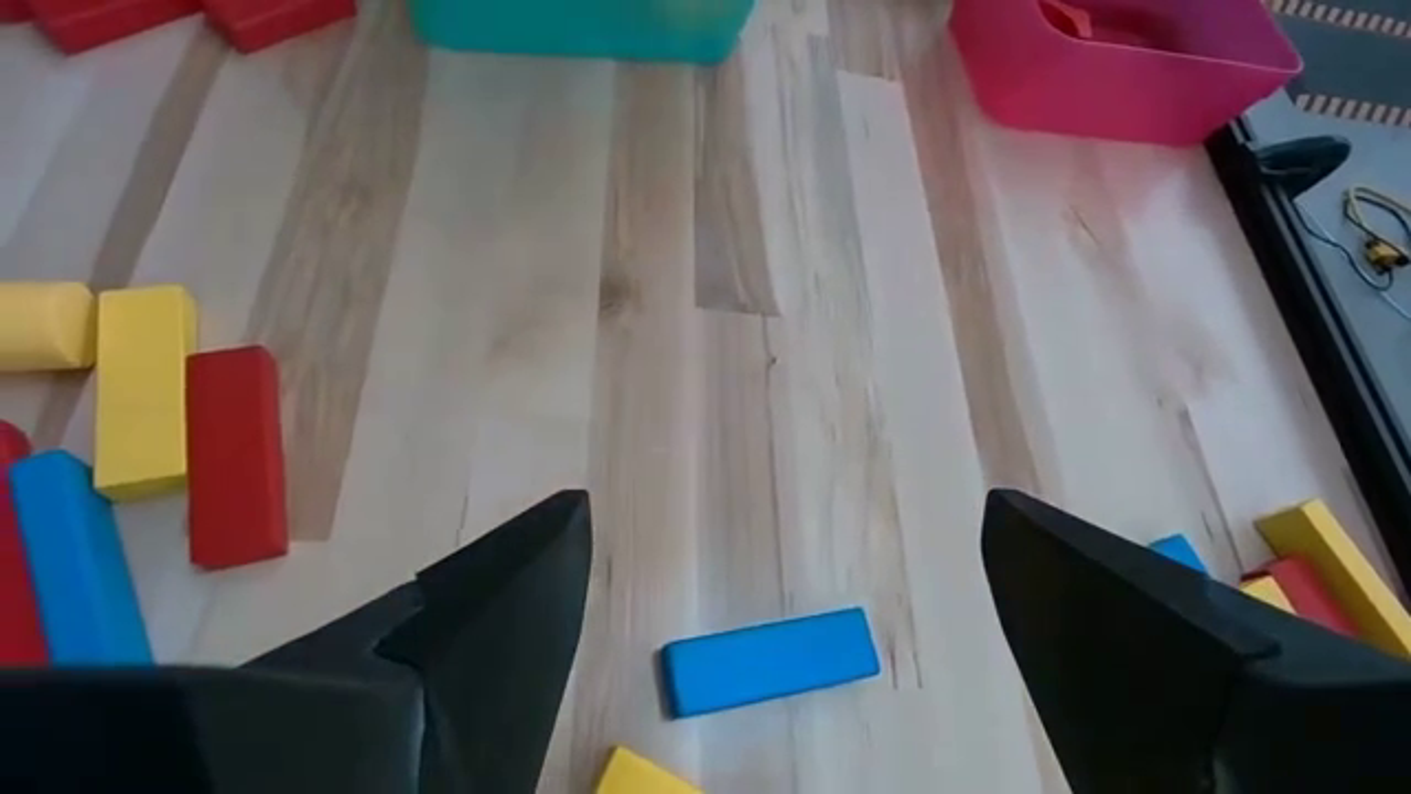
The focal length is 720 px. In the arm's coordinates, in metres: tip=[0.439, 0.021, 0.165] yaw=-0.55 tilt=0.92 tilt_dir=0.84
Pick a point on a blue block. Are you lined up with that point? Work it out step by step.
Blue block: pixel (746, 664)
Spot straight below the gripper: (636, 692)
Offset right in the image ≈ 0.035 m
Offset up in the image ≈ 0.008 m
Image right, in the arm's axes = (cos(yaw), sin(yaw)) = (cos(-0.55), sin(-0.55)) = (0.853, -0.523)
Image up, in the arm's axes = (-sin(yaw), cos(yaw)) = (0.523, 0.853)
Move = offset right × image right + offset up × image up = 0.035 × (0.853, -0.523) + 0.008 × (0.523, 0.853) = (0.034, -0.011) m
New position = tip + move = (0.439, 0.021) + (0.034, -0.011) = (0.473, 0.010) m
Length of the move = √(0.034² + (-0.011)²) = 0.036 m
Lined up (within 0.02 m)? 0.036 ≥ 0.02, so no
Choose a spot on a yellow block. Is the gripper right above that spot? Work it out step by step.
Yellow block: pixel (144, 316)
Spot straight below the gripper: (636, 692)
Offset right in the image ≈ -0.184 m
Offset up in the image ≈ 0.112 m
Image right, in the arm's axes = (cos(yaw), sin(yaw)) = (cos(-0.55), sin(-0.55)) = (0.853, -0.523)
Image up, in the arm's axes = (-sin(yaw), cos(yaw)) = (0.523, 0.853)
Move = offset right × image right + offset up × image up = -0.184 × (0.853, -0.523) + 0.112 × (0.523, 0.853) = (-0.098, 0.192) m
New position = tip + move = (0.439, 0.021) + (-0.098, 0.192) = (0.341, 0.213) m
Length of the move = √((-0.098)² + 0.192²) = 0.216 m
Lined up (within 0.02 m)? 0.216 ≥ 0.02, so no
